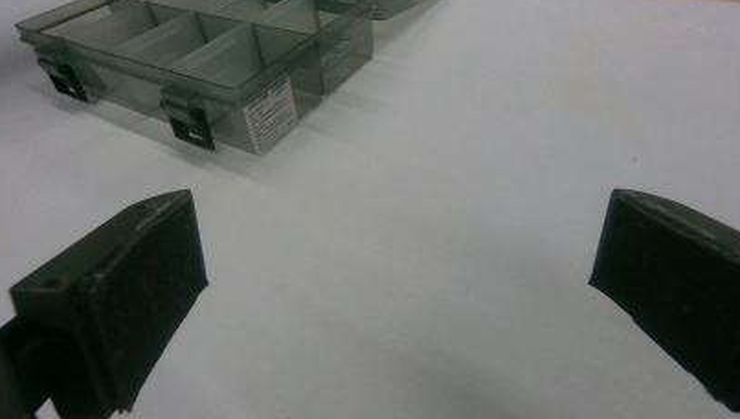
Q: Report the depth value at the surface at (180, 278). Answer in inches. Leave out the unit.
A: 3.2
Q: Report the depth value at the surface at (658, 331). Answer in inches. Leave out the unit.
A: 2.9
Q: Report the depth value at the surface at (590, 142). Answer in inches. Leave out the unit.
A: 8.1
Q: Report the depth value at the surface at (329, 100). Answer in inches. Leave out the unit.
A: 9.9
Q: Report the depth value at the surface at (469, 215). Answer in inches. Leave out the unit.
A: 7.0
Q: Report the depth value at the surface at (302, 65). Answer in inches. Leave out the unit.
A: 8.5
